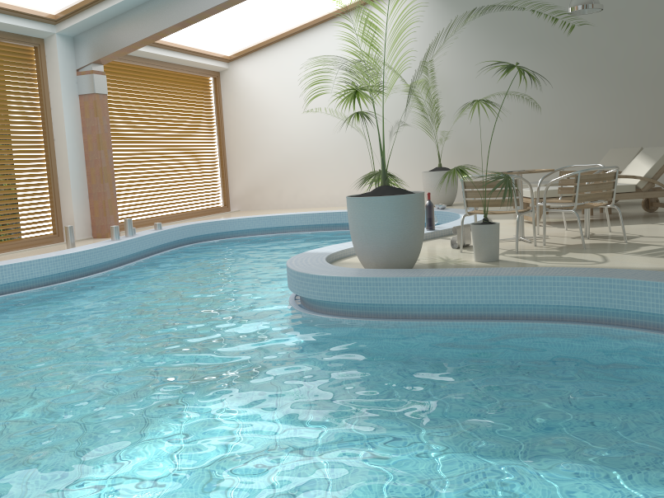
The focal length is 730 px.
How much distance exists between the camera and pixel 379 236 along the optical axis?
19.3 ft

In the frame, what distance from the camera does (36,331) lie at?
231 inches

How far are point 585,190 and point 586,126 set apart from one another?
707 cm

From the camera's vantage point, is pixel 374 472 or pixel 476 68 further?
pixel 476 68

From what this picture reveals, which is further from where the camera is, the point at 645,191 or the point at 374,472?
the point at 645,191

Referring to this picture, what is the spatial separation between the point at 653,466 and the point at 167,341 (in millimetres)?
3439

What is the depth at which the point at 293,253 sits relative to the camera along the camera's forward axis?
9.88 m

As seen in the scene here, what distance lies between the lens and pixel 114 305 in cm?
682

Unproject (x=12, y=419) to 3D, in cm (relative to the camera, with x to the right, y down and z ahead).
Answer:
(-164, 87, 375)

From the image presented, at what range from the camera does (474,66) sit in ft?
45.3

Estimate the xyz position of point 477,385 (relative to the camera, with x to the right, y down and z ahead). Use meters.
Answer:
(0.76, 0.71, 3.82)

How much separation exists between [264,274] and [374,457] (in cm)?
530

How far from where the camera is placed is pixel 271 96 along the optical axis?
15289 mm

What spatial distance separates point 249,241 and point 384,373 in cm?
797

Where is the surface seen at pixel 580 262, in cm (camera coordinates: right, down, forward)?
(202, 11, 596)

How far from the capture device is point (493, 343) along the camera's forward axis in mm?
4630

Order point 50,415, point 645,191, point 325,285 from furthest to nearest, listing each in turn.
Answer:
point 645,191 > point 325,285 > point 50,415

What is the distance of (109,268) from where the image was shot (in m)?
9.47

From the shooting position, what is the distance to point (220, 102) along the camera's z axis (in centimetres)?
1562

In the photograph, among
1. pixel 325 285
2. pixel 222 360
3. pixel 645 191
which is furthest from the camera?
pixel 645 191

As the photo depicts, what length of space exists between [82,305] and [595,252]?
4.73 m

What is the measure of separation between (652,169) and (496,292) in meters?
4.80

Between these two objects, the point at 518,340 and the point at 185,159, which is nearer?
the point at 518,340
